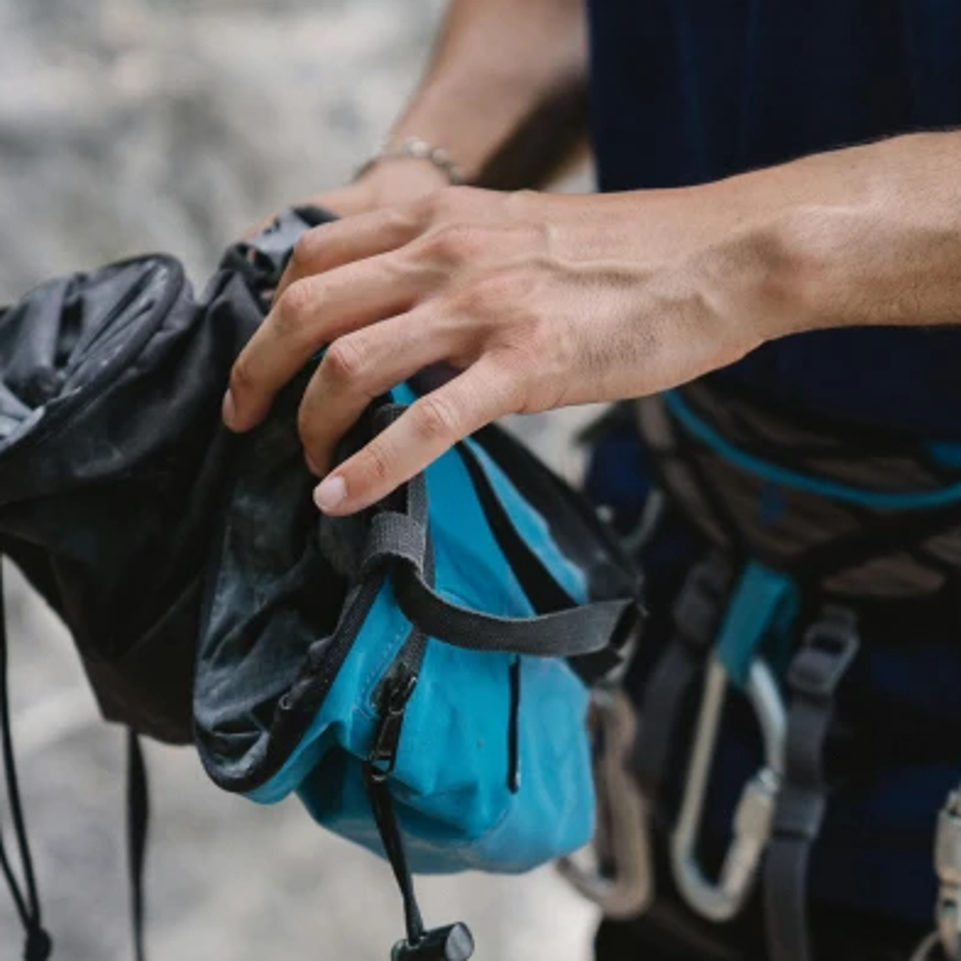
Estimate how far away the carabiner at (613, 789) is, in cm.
130.3
